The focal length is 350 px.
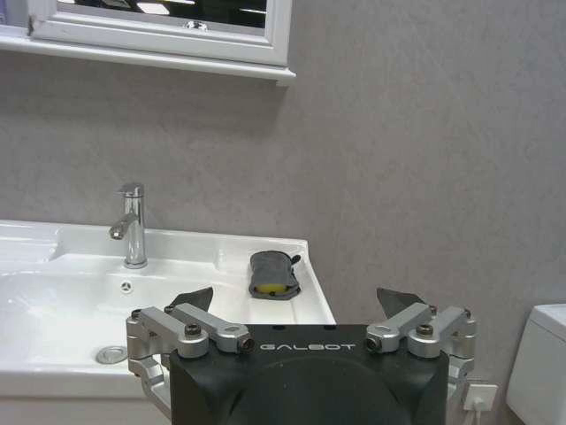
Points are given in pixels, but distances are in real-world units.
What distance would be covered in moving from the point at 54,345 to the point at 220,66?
2.115 feet

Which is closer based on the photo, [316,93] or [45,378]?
[45,378]

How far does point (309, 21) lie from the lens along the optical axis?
2.552 ft

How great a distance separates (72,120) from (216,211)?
0.385 metres

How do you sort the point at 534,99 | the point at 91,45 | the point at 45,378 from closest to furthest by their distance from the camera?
1. the point at 45,378
2. the point at 91,45
3. the point at 534,99

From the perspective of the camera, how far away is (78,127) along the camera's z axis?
0.787m

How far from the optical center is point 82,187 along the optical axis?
81.9cm

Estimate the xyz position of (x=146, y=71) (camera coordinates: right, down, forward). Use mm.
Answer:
(-297, -324, 771)

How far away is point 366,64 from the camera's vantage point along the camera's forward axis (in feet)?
2.659

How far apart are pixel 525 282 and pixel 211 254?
35.04 inches

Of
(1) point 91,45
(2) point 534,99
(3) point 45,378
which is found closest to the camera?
(3) point 45,378

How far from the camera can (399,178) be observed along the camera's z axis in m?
0.884

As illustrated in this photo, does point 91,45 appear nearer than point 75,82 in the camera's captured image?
Yes

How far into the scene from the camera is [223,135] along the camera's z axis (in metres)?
0.820

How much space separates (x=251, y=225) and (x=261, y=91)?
0.324m

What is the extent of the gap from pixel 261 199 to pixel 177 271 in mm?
264

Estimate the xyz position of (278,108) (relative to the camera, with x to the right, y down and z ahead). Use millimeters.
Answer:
(0, -253, 817)

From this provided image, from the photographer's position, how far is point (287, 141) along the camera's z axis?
83.7 centimetres

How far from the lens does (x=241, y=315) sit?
65.5cm

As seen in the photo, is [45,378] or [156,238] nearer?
[45,378]

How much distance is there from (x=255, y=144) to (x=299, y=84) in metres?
0.175

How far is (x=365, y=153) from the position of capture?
2.826ft

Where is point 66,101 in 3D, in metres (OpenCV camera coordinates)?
(-0.478, -0.257, 0.772)
